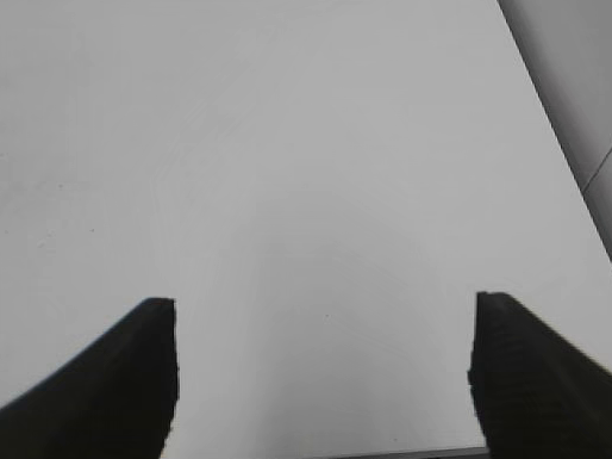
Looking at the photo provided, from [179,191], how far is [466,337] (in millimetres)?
234

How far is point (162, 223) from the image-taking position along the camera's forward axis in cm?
42.8

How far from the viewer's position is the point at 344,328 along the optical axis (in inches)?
15.30

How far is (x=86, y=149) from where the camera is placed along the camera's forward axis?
0.464 m

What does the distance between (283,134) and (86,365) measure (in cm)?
40.5

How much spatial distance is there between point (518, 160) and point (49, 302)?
0.371m

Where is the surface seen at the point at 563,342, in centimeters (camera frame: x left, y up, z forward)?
(-4.3, -1.9, 9.6)

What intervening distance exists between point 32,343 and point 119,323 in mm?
304

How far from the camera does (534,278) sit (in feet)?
1.372

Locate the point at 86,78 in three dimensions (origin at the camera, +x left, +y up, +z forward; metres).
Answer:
(0.187, 0.129, 0.509)

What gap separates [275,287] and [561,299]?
202mm

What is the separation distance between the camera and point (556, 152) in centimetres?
49.1

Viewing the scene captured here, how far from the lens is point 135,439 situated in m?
0.099

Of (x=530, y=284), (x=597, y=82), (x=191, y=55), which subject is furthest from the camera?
(x=191, y=55)

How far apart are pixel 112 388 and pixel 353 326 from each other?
0.309 meters

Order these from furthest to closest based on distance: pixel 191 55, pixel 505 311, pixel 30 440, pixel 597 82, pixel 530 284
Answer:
pixel 191 55, pixel 597 82, pixel 530 284, pixel 505 311, pixel 30 440

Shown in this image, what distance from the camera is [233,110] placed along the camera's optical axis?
19.59 inches

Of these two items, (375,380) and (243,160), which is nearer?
(375,380)

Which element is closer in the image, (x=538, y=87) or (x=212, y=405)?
(x=212, y=405)

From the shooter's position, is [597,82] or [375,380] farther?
[597,82]

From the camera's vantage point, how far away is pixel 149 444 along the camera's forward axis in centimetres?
10.6

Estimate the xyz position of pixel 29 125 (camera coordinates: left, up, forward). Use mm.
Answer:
(218, 82, 475)

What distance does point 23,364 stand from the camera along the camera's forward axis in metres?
0.366
